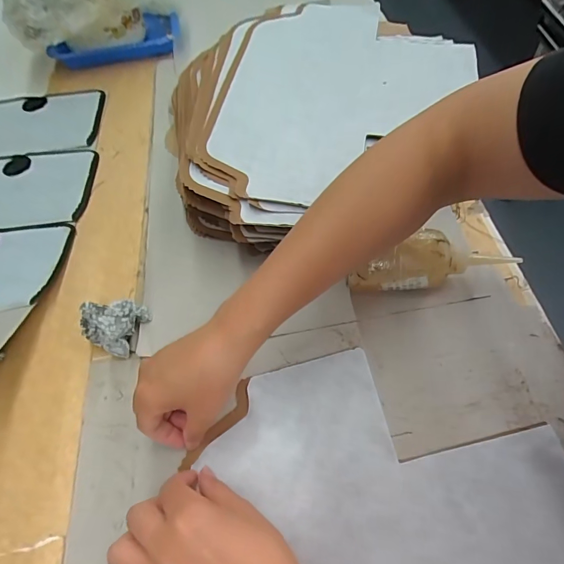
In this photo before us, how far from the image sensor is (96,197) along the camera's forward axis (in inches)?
21.50

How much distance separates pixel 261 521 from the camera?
0.25m

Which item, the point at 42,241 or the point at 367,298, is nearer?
the point at 367,298

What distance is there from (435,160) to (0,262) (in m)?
0.49

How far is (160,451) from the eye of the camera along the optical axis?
1.109 ft

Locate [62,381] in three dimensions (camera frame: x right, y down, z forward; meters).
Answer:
(-0.212, 0.101, 0.391)

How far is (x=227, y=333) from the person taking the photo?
0.28 meters

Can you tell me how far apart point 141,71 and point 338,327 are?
56.8cm

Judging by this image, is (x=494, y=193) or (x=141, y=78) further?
(x=141, y=78)

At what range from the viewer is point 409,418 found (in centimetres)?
32.0

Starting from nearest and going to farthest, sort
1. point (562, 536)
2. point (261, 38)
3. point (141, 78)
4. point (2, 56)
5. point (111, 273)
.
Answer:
point (562, 536) < point (111, 273) < point (261, 38) < point (141, 78) < point (2, 56)

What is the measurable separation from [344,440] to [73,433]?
0.25 metres

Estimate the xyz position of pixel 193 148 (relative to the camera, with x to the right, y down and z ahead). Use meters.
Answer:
(-0.093, -0.143, 0.454)

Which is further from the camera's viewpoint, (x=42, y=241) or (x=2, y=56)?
(x=2, y=56)

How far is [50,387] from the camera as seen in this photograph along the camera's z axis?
0.39 m

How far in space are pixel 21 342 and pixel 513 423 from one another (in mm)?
480

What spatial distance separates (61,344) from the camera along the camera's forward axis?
41.4 centimetres

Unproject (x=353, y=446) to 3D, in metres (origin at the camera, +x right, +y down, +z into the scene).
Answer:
(0.063, 0.144, 0.314)

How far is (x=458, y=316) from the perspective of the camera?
365mm

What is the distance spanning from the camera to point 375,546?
0.875 ft

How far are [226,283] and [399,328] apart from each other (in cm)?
19.8

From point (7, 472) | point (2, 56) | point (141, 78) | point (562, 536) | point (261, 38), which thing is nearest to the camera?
point (562, 536)

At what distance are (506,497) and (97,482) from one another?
34.1cm
